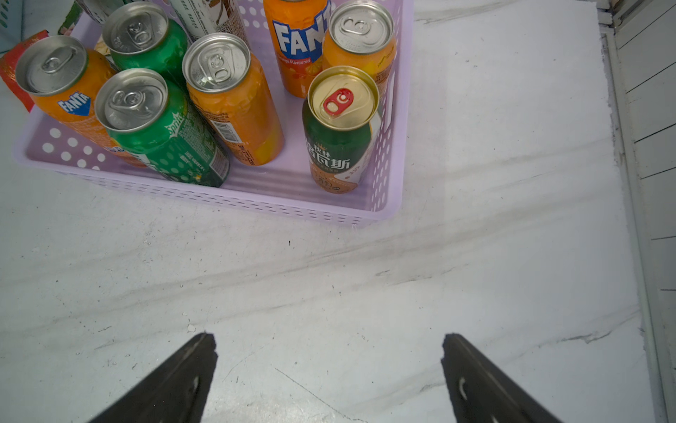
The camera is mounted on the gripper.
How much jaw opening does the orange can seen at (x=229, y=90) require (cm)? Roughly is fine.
approximately 6 cm

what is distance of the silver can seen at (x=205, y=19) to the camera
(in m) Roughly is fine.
approximately 0.21 m

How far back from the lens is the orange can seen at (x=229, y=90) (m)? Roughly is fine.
approximately 0.18 m

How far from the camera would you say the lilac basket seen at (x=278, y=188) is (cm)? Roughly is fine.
approximately 28 cm

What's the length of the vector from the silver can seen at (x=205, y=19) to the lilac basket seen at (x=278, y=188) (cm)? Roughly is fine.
approximately 16 cm

